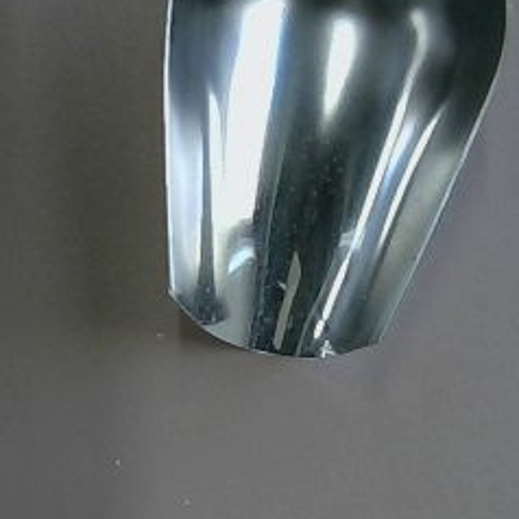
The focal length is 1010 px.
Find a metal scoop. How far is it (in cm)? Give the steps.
Location: (336, 27)
Endpoints: (166, 111), (483, 111)
Span in pixels = 483 - 166 = 317 px
Real span ≈ 9.3 cm
Distance = focal length × real span / span in pixels = 1010 × 9.3 / 317 = 29.6 cm
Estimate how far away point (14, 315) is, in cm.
33.7
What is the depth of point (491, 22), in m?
0.29
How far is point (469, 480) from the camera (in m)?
0.33
